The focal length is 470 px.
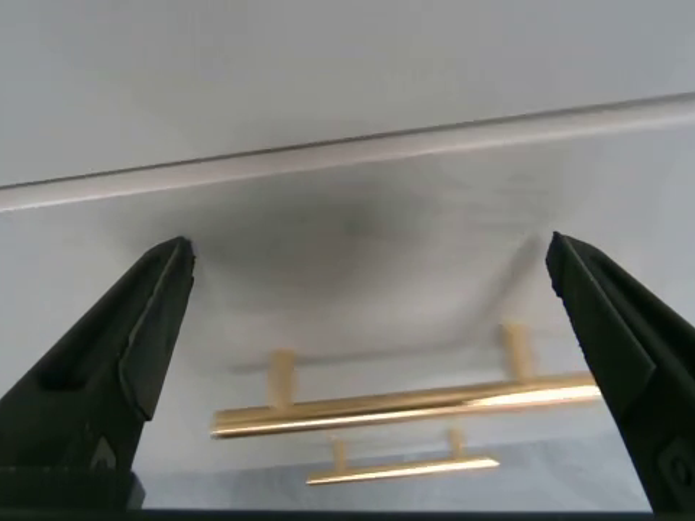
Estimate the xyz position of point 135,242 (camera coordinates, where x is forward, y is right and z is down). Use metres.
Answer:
(0.132, -0.059, -0.005)

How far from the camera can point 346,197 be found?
0.12 metres

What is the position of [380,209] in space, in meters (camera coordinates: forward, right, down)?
(0.127, 0.008, -0.014)

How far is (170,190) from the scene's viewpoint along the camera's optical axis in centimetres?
12.0

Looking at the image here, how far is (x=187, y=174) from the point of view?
0.388ft

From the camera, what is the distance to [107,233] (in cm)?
12.9

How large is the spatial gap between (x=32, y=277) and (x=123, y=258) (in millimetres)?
30

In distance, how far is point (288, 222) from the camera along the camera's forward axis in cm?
12.9

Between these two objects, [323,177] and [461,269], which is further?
[461,269]

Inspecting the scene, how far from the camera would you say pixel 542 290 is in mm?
155

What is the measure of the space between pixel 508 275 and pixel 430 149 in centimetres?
5.4

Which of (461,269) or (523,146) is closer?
(523,146)

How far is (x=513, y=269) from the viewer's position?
14.6 cm

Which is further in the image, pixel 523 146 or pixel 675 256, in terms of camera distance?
pixel 675 256

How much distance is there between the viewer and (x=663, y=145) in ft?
0.39

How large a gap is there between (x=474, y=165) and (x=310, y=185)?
0.135 ft
